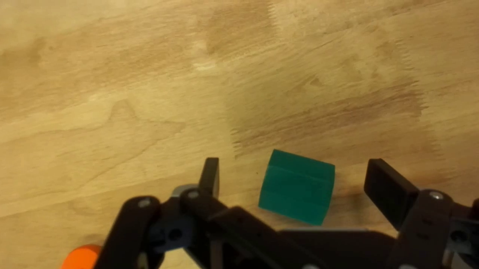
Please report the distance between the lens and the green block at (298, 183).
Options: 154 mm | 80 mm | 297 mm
154 mm
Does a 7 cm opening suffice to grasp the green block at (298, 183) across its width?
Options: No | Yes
Yes
